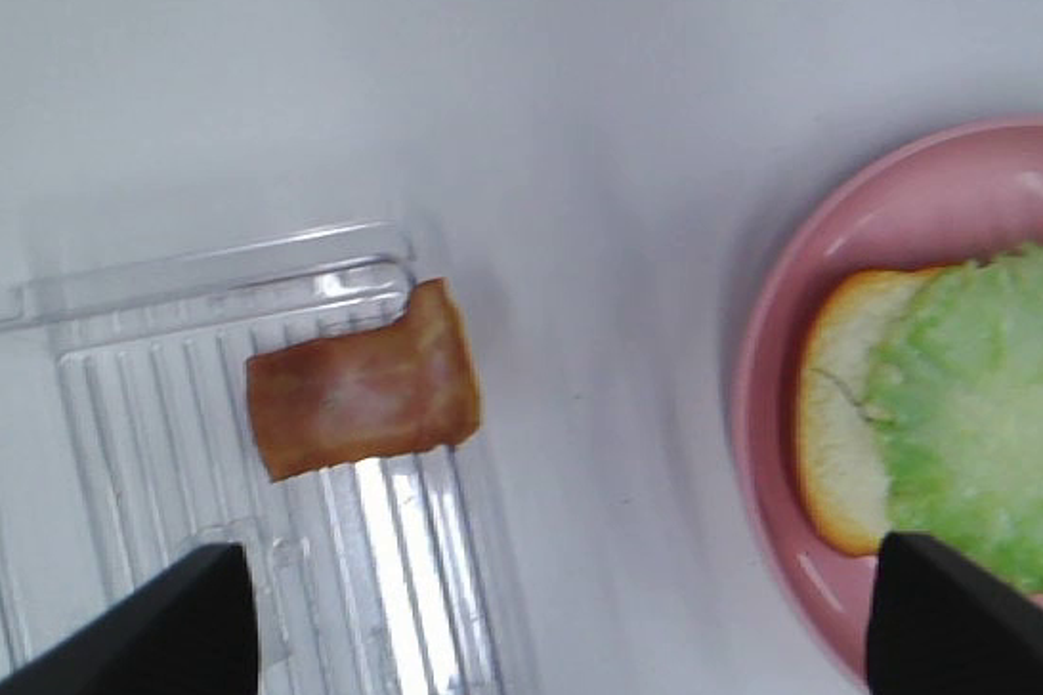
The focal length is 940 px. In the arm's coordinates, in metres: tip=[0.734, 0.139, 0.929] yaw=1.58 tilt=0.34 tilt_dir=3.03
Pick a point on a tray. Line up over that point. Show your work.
Tray: pixel (98, 380)
Where the gripper would land: (522, 436)
Error right in the image ≈ -0.141 m
Error up in the image ≈ 0.016 m
Image right, in the arm's axes = (cos(yaw), sin(yaw)) = (cos(1.58), sin(1.58)) = (-0.009, 1.000)
Image up, in the arm's axes = (-sin(yaw), cos(yaw)) = (-1.000, -0.009)
Move = error right × image right + error up × image up = -0.141 × (-0.009, 1.000) + 0.016 × (-1.000, -0.009) = (-0.015, -0.141) m
New position = tip + move = (0.734, 0.139) + (-0.015, -0.141) = (0.719, -0.002) m
Distance to move = √((-0.015)² + (-0.141)²) = 0.142 m
Lined up before the move (within 0.02 m)? 0.142 ≥ 0.02, so no
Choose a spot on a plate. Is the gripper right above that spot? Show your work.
Plate: pixel (980, 188)
Where the gripper would land: (522, 436)
Error right in the image ≈ 0.154 m
Error up in the image ≈ 0.087 m
Image right, in the arm's axes = (cos(yaw), sin(yaw)) = (cos(1.58), sin(1.58)) = (-0.009, 1.000)
Image up, in the arm's axes = (-sin(yaw), cos(yaw)) = (-1.000, -0.009)
Move = error right × image right + error up × image up = 0.154 × (-0.009, 1.000) + 0.087 × (-1.000, -0.009) = (-0.088, 0.153) m
New position = tip + move = (0.734, 0.139) + (-0.088, 0.153) = (0.646, 0.292) m
Distance to move = √((-0.088)² + 0.153²) = 0.177 m
Lined up (within 0.02 m)? 0.177 ≥ 0.02, so no
